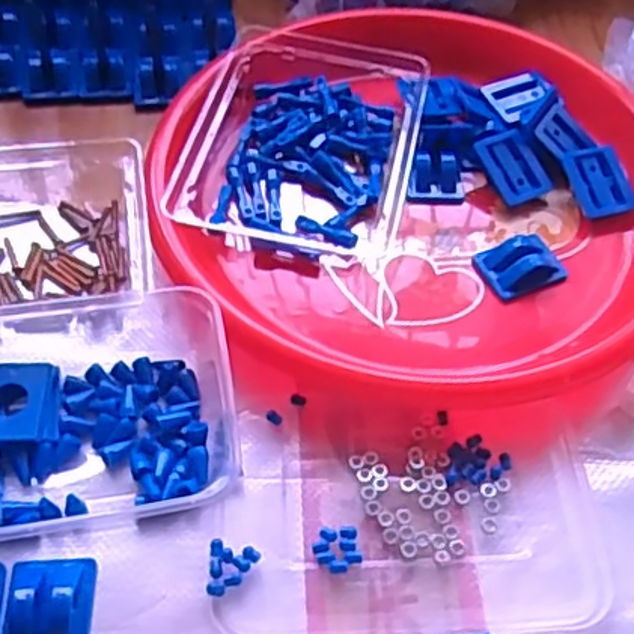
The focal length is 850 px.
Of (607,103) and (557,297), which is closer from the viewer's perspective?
(557,297)

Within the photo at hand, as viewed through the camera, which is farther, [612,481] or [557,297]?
[557,297]

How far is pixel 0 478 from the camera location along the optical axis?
38.5 cm

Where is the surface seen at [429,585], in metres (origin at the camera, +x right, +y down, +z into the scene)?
(0.048, 0.114, 0.359)

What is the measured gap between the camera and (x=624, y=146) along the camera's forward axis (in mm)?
509

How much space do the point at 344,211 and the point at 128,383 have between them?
15.9cm

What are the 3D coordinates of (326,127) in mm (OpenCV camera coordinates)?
(6, -115, 512)

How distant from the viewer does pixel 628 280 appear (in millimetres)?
448

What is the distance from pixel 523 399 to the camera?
1.300 feet

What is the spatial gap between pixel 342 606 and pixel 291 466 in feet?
0.226

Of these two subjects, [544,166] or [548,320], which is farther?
[544,166]

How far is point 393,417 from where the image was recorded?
40.5cm

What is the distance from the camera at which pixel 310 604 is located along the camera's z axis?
35.4cm

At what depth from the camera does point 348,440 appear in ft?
1.316

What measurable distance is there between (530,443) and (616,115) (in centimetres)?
23.5

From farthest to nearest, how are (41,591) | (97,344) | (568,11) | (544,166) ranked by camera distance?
(568,11) > (544,166) > (97,344) > (41,591)

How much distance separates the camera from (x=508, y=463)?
0.389m

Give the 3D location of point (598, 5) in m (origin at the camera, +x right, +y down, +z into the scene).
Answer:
(0.219, -0.242, 0.646)

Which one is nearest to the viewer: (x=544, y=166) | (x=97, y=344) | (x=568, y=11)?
(x=97, y=344)

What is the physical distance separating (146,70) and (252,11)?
12.2 centimetres

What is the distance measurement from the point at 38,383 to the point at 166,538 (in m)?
0.097

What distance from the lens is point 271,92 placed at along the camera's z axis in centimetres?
53.4

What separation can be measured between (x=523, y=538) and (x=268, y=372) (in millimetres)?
143
